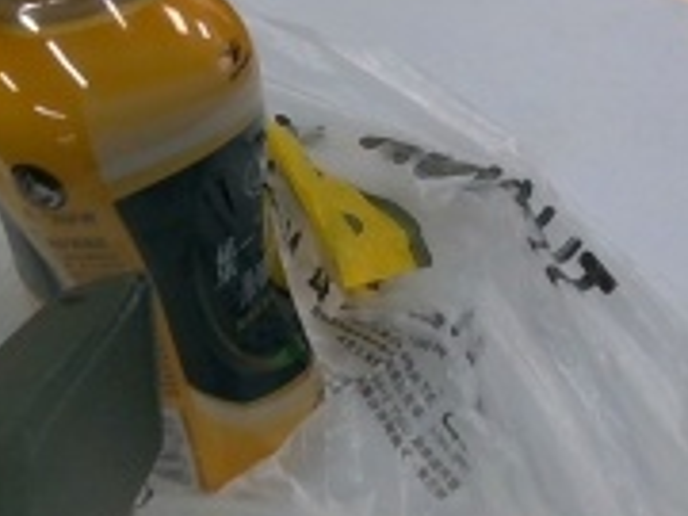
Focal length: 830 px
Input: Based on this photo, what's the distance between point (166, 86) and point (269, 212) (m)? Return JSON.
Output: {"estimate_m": 0.048}
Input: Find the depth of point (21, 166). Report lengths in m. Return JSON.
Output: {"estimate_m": 0.149}
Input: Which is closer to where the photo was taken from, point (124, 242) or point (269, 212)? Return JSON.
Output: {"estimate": "point (124, 242)"}
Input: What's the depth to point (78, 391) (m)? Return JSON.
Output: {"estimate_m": 0.076}
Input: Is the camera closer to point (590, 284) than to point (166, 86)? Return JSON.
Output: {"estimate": false}
